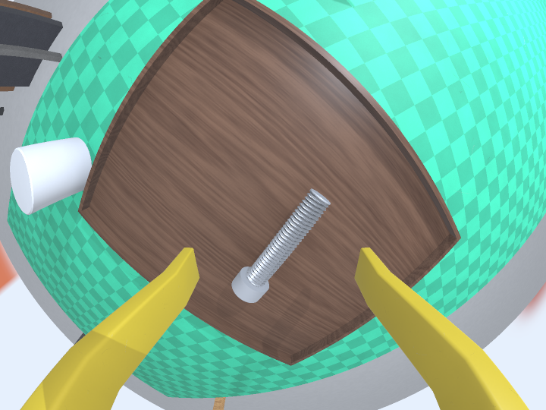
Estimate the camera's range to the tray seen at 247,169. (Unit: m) 0.14m.
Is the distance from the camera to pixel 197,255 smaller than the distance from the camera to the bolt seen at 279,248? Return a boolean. False
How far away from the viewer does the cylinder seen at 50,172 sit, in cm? 9cm.
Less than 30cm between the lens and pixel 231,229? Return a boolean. True
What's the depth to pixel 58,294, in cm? 21cm.
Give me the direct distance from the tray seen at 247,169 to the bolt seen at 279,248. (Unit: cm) 5cm.
